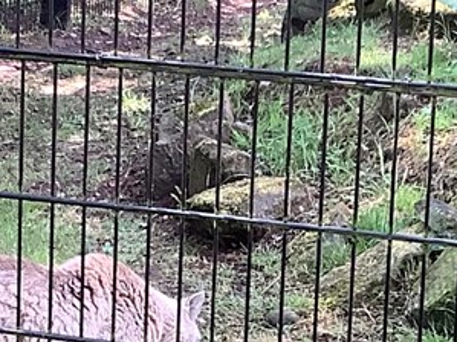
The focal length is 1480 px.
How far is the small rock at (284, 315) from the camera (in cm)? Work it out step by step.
Edges: (264, 318), (301, 317)
Actual size: about 19.7 cm
Size in the image = sqrt((301 - 264)^2 + (318 - 317)^2) = 37 px
Depth = focal length * actual size / size in the image = 1480 * 19.7 / 37 = 788.0 cm
